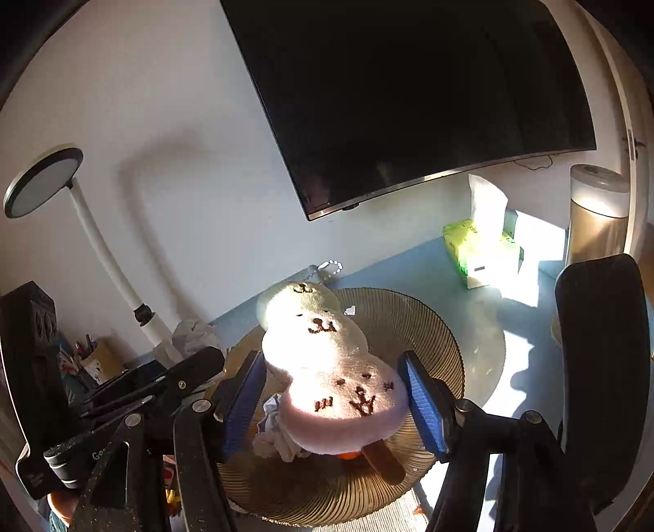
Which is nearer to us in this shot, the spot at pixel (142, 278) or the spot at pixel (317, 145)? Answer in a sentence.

That would be the spot at pixel (317, 145).

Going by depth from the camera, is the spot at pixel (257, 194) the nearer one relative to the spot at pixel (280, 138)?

Nope.

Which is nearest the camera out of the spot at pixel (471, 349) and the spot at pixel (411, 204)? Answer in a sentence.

The spot at pixel (471, 349) is nearer.

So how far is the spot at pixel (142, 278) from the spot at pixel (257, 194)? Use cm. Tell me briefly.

Looks like 29.1 centimeters.

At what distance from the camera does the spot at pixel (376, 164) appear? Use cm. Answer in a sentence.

The camera is 30.7 centimeters from the spot at pixel (376, 164).

